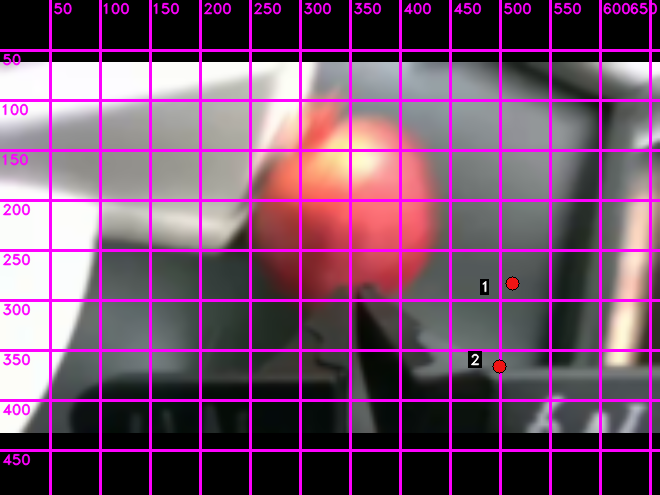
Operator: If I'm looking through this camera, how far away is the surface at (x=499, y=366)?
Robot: 18.4cm
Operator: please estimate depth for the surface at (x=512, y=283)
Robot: 19.4cm
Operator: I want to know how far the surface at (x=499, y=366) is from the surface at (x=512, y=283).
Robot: 4.7cm
